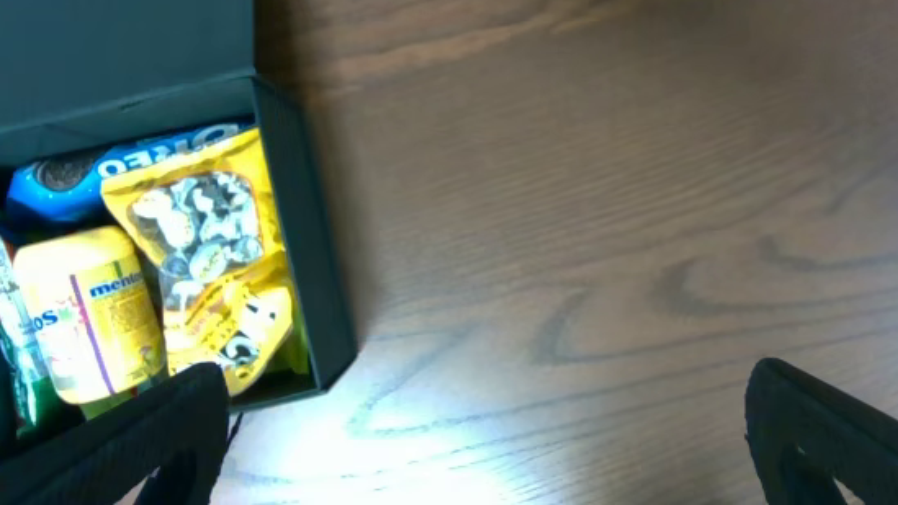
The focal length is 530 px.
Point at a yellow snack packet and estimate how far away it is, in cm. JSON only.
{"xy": [192, 203], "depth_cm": 30.9}
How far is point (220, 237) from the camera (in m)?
0.310
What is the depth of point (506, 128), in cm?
37.4
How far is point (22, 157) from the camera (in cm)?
32.5
